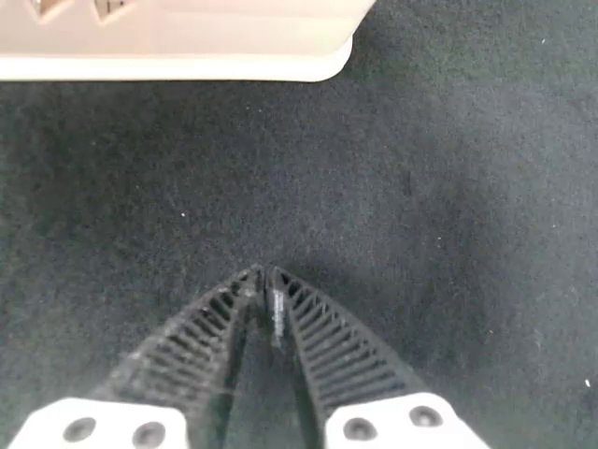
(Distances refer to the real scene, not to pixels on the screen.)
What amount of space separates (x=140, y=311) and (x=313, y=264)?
5.8cm

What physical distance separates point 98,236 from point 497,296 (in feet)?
0.468

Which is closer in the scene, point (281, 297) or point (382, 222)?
point (281, 297)

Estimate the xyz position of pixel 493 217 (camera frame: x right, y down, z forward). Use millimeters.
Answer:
(77, 0, 163)

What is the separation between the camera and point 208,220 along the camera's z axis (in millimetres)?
141

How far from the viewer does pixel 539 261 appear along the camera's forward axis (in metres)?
0.166

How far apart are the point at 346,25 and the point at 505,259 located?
0.104m

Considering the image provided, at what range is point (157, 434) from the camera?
2.88 inches

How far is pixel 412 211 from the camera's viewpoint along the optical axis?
6.18 inches

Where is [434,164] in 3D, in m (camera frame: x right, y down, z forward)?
(0.053, -0.020, 0.161)

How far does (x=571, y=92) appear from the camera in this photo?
17.7 cm

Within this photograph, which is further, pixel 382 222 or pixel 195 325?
pixel 382 222

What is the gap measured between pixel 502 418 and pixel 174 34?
6.79 inches

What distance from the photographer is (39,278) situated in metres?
0.128

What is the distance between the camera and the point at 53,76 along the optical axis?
13.0cm

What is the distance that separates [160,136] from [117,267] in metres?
0.045

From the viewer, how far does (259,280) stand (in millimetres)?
124

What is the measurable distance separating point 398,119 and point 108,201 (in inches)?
4.17

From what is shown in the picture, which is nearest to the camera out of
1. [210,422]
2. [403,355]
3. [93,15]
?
[210,422]

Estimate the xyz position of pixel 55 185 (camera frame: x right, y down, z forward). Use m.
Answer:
(-0.074, -0.010, 0.132)

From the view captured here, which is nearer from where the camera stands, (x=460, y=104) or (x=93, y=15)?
(x=93, y=15)

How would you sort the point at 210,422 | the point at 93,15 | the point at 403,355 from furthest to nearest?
the point at 403,355 > the point at 93,15 > the point at 210,422

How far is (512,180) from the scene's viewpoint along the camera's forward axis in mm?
167
